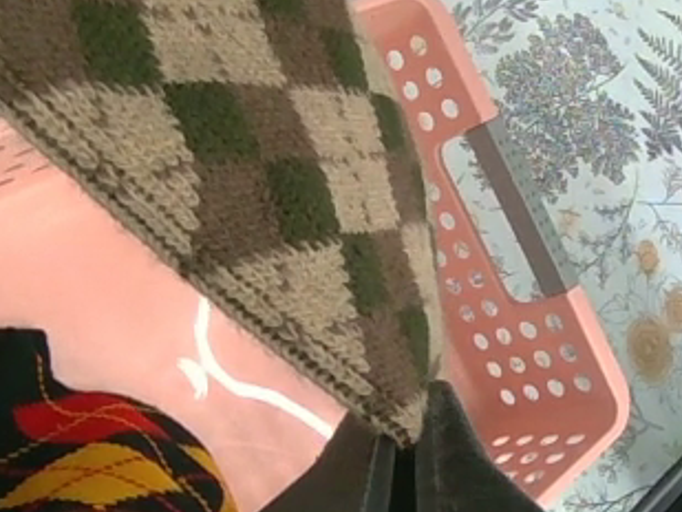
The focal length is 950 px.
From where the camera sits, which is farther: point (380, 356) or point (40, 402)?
point (40, 402)

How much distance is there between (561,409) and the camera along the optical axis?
16.60 inches

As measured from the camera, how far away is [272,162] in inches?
4.63

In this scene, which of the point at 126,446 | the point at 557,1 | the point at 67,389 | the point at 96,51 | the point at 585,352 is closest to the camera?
the point at 96,51

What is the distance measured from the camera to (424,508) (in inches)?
3.56

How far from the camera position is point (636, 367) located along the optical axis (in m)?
0.54

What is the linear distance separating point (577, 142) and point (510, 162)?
0.17m

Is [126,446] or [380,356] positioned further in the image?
[126,446]

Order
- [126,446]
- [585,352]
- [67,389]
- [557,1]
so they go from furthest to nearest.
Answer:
[557,1] > [585,352] > [67,389] > [126,446]

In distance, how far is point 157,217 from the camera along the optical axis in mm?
100

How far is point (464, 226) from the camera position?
0.43 m

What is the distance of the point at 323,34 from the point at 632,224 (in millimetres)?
454

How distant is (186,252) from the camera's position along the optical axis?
3.96 inches

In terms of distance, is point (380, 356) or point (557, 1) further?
point (557, 1)

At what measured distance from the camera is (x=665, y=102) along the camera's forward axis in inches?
23.63

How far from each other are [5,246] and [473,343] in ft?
0.69

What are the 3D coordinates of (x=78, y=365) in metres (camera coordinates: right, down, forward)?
(-0.098, 0.041, 0.366)

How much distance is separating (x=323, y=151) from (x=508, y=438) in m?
0.34

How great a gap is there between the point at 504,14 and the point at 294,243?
456 mm

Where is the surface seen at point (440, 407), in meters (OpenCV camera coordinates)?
(0.013, 0.020, 0.125)

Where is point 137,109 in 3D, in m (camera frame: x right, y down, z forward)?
(-0.021, -0.015, 0.102)

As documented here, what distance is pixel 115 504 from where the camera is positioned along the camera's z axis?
29.5cm

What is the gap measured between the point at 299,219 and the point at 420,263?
3.3 cm
